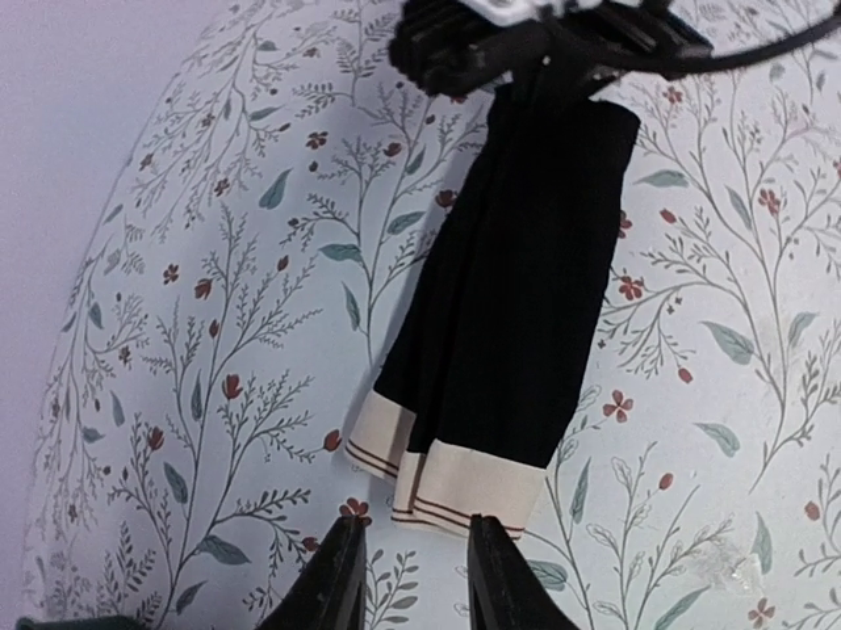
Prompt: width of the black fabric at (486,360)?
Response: 8.6 centimetres.

